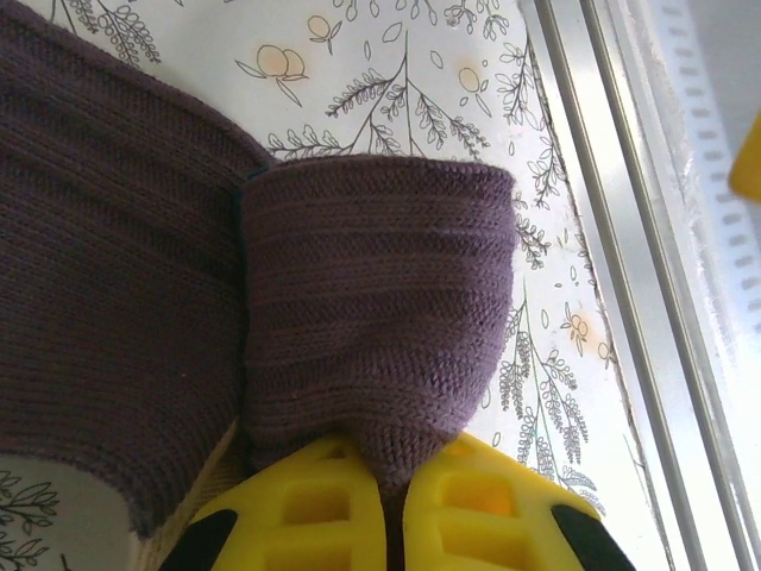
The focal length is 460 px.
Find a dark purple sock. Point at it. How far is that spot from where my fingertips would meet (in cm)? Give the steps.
Where the fingertips would meet: pixel (393, 455), depth: about 9.4 cm
Dark purple sock: pixel (381, 309), depth: about 7.7 cm
Forward = object depth - fingertip depth = 7.7 - 9.4 = -1.7 cm
Right of the fingertips: about -0.2 cm
Down from the fingertips: about -3.0 cm
Total distance = sqrt(forward^2 + right^2 + down^2) = sqrt((-1.7)^2 + (-0.2)^2 + (-3.0)^2) = 3.5 cm
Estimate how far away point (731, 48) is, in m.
0.260
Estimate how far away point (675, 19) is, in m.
0.235
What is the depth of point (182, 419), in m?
0.086
